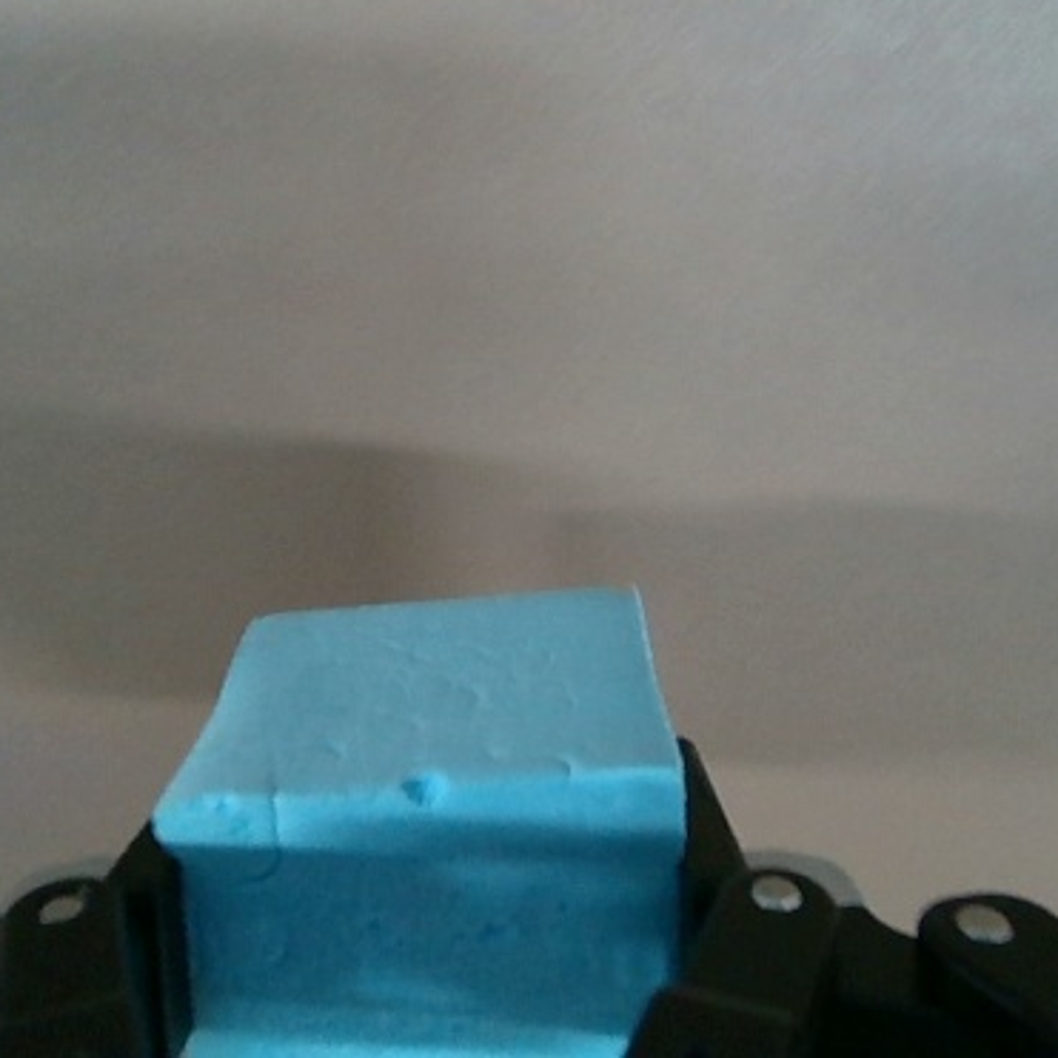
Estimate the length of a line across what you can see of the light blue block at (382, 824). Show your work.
True size: about 5.6 cm
Endpoints: (155, 824), (682, 824)
Size in pixels = 682 - 155 = 527 px
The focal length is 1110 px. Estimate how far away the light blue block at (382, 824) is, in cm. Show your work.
Depth = focal length * true size / size in pixels = 1110 * 5.6 / 527 = 11.8 cm
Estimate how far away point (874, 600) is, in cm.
25.6
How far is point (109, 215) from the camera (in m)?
0.234
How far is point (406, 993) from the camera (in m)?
0.117
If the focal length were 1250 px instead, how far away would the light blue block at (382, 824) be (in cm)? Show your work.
Depth = focal length * true size / size in pixels = 1250 * 5.6 / 527 = 13.3 cm
